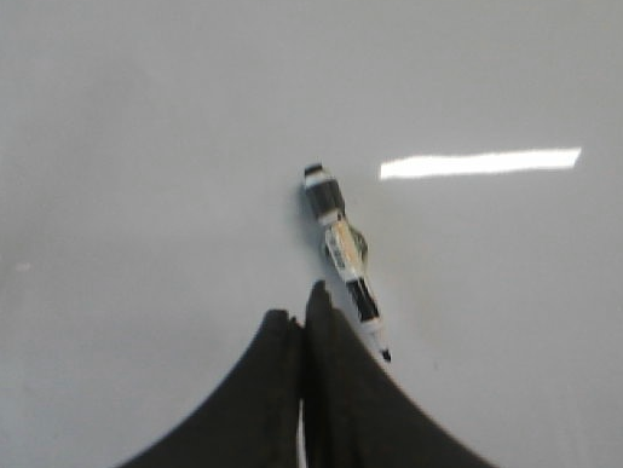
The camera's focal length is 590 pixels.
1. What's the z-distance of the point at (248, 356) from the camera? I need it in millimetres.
Looks like 104 millimetres.
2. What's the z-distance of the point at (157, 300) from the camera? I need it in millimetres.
Looks like 410 millimetres.
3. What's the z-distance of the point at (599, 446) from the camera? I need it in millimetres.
Looks like 401 millimetres.
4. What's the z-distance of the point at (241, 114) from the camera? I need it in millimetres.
Looks like 400 millimetres.
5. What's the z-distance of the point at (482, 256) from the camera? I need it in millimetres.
Looks like 398 millimetres.
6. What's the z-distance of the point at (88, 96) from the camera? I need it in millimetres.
Looks like 403 millimetres.
